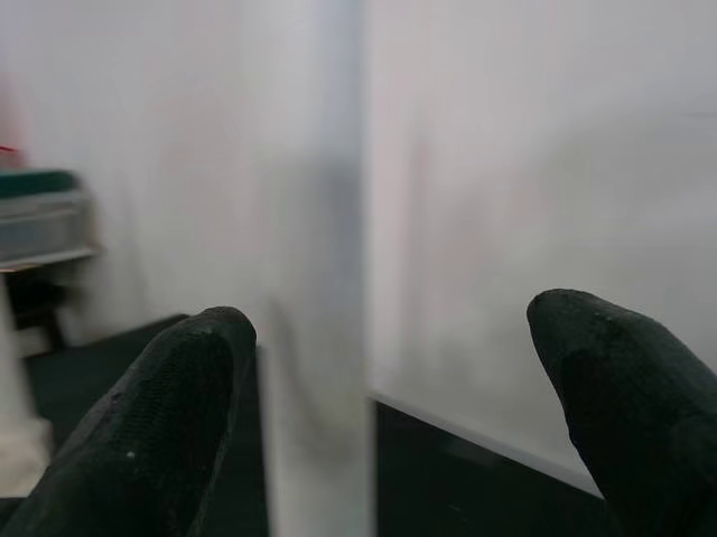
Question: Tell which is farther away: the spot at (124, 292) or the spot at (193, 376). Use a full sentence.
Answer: Out of the spot at (124, 292) and the spot at (193, 376), the one further from the camera is the spot at (124, 292).

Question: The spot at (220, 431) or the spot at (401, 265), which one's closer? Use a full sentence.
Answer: Between the spot at (401, 265) and the spot at (220, 431), the lens is nearest to the spot at (220, 431).

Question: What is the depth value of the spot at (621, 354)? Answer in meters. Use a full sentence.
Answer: In camera coordinates, the spot at (621, 354) has a depth of 0.071m.

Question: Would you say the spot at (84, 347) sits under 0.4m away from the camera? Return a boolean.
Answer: False

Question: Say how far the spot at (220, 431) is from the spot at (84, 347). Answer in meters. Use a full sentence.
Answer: Taking depth into account, the spot at (220, 431) and the spot at (84, 347) are 0.936m apart.

